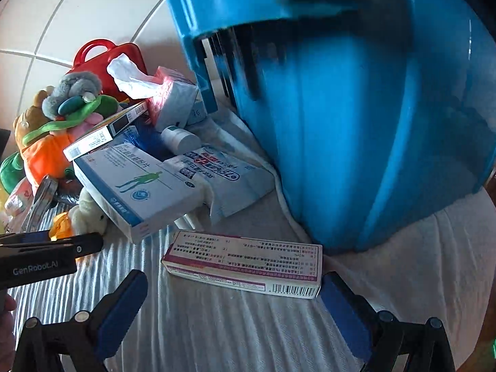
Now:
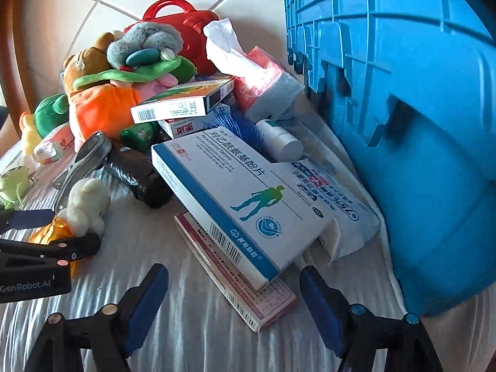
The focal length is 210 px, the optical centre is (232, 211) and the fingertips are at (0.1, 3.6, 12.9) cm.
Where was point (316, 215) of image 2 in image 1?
[186, 185]
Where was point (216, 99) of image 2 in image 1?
[123, 124]
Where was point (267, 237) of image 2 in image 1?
[137, 200]
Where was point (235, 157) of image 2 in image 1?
[130, 158]
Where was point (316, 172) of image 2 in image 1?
[207, 154]
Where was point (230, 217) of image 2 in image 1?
[113, 192]
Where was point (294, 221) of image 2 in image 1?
[164, 190]
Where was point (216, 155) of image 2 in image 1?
[115, 159]
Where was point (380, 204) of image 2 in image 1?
[274, 161]
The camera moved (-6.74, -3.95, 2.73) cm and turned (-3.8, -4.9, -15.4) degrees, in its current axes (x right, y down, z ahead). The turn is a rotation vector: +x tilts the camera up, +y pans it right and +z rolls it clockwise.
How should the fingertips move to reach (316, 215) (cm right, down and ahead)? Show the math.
Same point in image 1: (186, 185)
Lens distortion: small
Without the rotation = (186, 185) rotated by (3.8, 4.9, 15.4) degrees = (214, 162)
Parallax in x = 214 − 316 = -102 px
Pixels from centre = 214 − 232 = -18 px
Depth = (focal length × move right − pixels from centre × move ahead) ÷ parallax = (210 × (-6.74) − (-18) × 2.73) ÷ (-102) = (-1415.4 − (-49.14)) ÷ (-102) = -1366.26 ÷ (-102) = 13.4 cm
Right of the camera ≈ 5.7 cm
Down from the camera ≈ 0.2 cm
From the fingertips = (right, down, depth) − fingertips = (5.7, 0.2, 13.4) − (0.1, 3.6, 12.9) = (5.6, -3.4, 0.5) cm
Would the fingertips close on that exact spot? no
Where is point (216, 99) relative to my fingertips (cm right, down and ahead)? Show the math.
Same point in image 1: (123, 124)
Lens distortion: too large to triangulate
Depth by eye ≈ 20.1 cm
Right of the camera ≈ -1.7 cm
Down from the camera ≈ -12.0 cm
From the fingertips = (right, down, depth) − fingertips = (-1.7, -12.0, 20.1) − (0.1, 3.6, 12.9) = (-1.8, -15.6, 7.2) cm
Would the fingertips close on that exact spot? no
